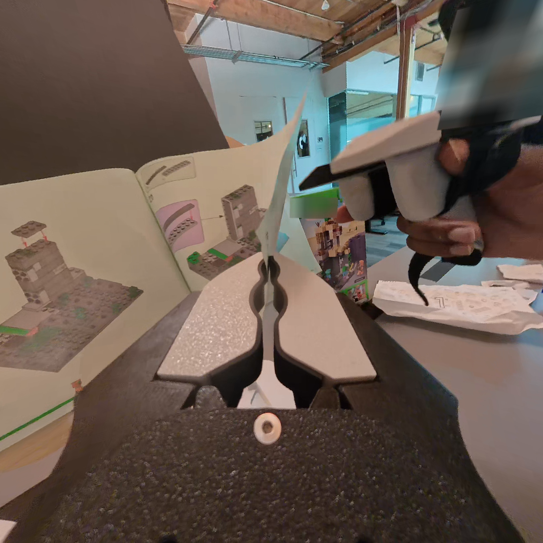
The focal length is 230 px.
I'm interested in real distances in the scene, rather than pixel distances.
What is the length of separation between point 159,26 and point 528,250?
1.466 ft

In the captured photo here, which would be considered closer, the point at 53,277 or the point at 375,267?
the point at 53,277

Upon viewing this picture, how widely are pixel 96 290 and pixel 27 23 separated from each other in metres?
0.244

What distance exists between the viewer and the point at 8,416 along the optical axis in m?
0.153

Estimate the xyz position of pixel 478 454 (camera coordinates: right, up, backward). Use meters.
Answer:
(0.226, -0.199, -0.249)

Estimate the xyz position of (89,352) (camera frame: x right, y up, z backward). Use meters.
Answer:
(-0.145, -0.065, -0.182)

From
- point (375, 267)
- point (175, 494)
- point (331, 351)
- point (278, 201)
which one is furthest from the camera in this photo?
point (375, 267)

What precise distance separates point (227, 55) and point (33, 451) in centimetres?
528.8

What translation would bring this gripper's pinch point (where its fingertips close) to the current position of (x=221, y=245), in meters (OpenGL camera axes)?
(-0.054, 0.020, -0.107)

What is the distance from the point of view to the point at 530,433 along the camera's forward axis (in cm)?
25.8

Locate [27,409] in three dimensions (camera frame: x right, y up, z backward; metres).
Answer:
(-0.169, -0.096, -0.158)

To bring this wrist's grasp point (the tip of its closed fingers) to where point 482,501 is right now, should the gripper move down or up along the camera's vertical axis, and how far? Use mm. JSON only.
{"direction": "down", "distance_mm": 53}

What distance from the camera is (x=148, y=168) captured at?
22.7 cm

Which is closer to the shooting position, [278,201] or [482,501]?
[482,501]

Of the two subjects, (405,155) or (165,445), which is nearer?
(165,445)

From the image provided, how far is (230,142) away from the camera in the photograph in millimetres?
301

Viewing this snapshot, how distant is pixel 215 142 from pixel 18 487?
503 mm

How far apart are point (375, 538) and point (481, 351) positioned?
46.9 centimetres

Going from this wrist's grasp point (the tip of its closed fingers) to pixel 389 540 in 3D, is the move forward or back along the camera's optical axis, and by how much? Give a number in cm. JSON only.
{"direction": "back", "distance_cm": 10.7}

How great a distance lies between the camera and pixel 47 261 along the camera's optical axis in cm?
17.9

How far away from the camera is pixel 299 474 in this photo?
0.043 m

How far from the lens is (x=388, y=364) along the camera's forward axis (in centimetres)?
6.7

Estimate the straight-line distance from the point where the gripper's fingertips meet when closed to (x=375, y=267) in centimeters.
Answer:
71.7

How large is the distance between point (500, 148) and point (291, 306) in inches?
5.75

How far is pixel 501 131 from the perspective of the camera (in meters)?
0.121

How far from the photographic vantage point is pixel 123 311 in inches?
7.84

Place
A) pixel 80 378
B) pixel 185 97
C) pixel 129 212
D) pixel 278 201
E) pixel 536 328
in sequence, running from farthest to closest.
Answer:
pixel 536 328, pixel 185 97, pixel 129 212, pixel 80 378, pixel 278 201
